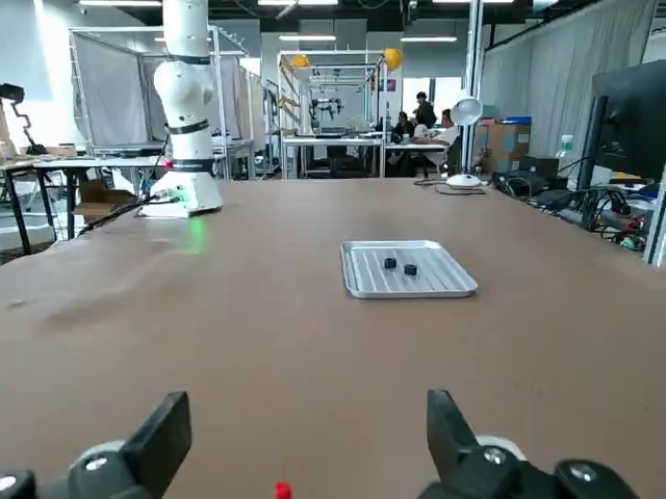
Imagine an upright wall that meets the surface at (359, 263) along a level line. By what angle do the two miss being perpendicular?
about 2°
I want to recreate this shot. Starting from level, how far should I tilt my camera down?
about 18°
